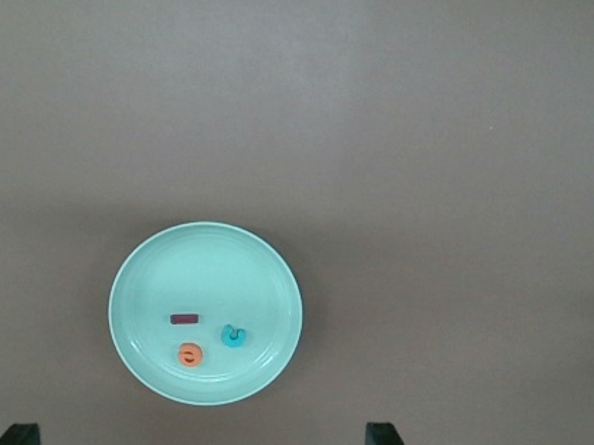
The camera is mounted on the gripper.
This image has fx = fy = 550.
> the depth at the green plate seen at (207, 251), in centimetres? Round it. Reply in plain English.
From where the picture was taken, the green plate seen at (207, 251) is about 56 centimetres away.
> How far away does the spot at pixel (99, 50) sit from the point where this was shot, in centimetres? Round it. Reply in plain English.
The spot at pixel (99, 50) lies at roughly 52 centimetres from the camera.
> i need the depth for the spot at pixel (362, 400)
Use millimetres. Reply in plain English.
From where the picture was taken, the spot at pixel (362, 400) is about 616 millimetres away.
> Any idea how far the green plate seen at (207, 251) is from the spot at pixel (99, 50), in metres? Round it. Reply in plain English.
The real-world distance between the green plate seen at (207, 251) and the spot at pixel (99, 50) is approximately 0.23 metres.
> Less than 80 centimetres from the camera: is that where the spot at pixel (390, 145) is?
yes
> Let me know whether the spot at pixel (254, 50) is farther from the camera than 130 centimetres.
no
